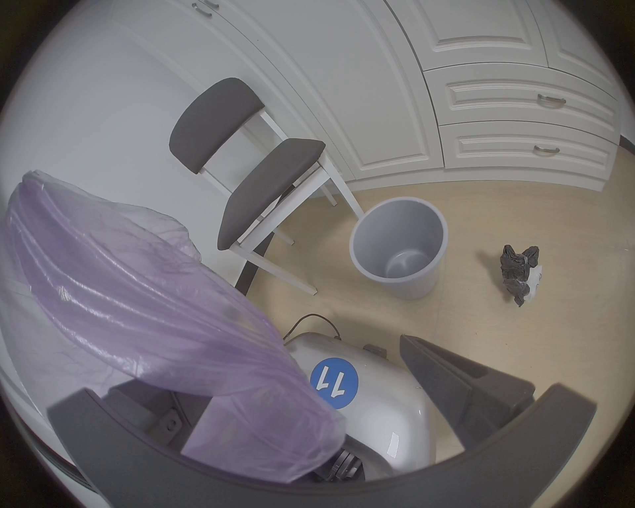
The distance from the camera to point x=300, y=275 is 82.6 cm.
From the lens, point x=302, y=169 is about 36.9 cm away.
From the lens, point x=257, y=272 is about 106.3 cm away.
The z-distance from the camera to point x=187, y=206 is 74.3 cm.
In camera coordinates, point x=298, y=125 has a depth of 60.6 cm.
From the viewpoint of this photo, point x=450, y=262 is 46.3 cm away.
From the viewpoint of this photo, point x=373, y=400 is 22.2 cm away.
